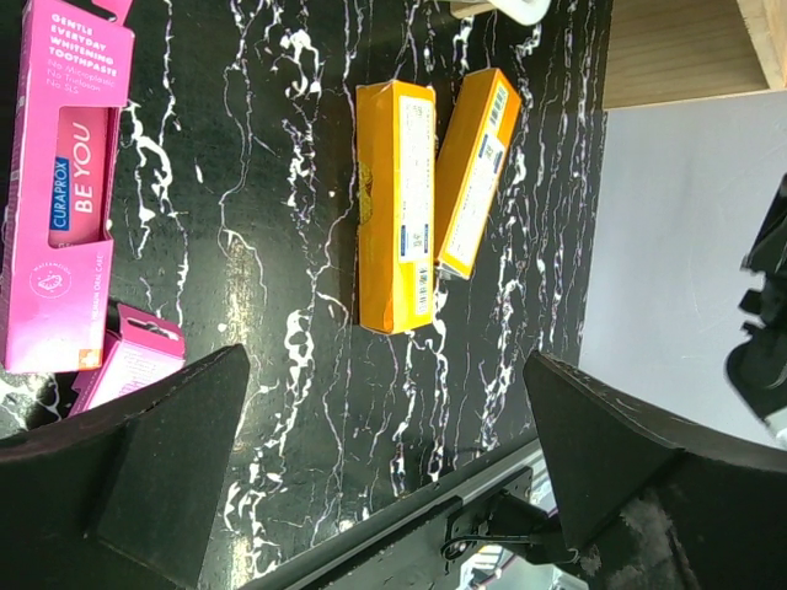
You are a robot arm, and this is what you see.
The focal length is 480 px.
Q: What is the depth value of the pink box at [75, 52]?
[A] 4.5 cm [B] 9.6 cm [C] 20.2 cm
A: [C]
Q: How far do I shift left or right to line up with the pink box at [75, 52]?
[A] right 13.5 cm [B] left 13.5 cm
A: [B]
